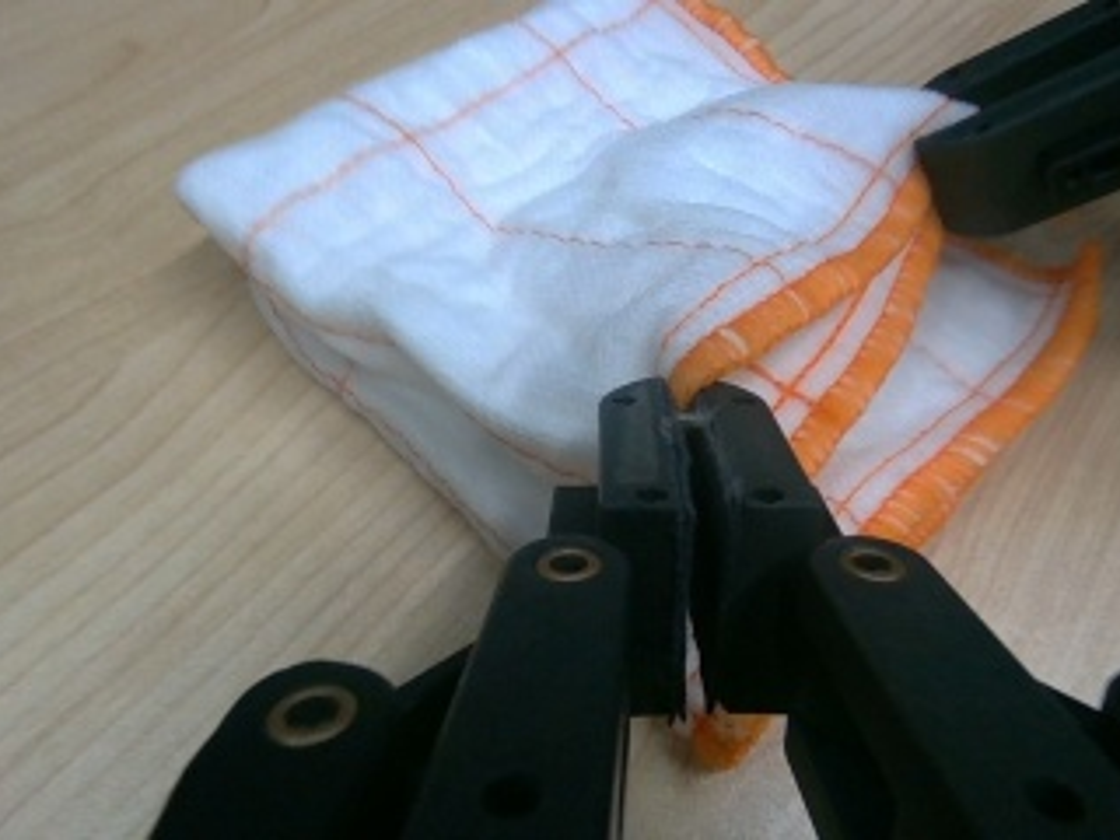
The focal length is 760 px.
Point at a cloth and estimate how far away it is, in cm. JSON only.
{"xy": [582, 211], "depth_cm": 13.4}
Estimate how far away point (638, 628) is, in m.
0.08
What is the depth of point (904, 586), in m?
0.07
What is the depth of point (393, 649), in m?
0.12
